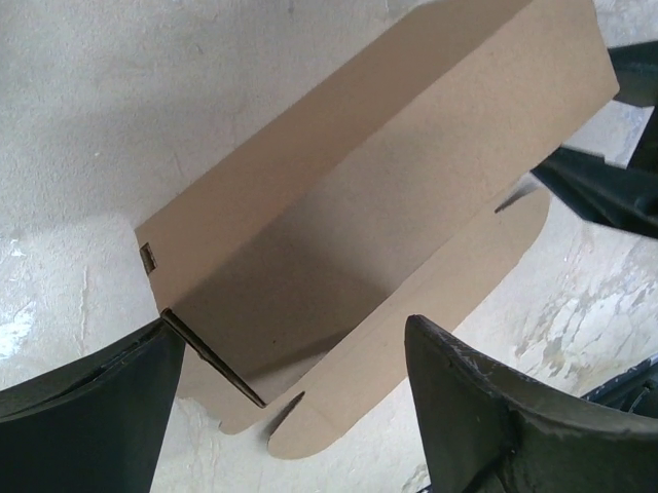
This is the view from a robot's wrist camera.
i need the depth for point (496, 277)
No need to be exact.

13 inches

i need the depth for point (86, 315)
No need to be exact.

8 inches

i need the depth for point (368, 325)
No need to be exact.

11 inches

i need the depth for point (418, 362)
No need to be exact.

5 inches

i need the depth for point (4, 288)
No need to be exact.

7 inches

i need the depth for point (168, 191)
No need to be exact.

8 inches

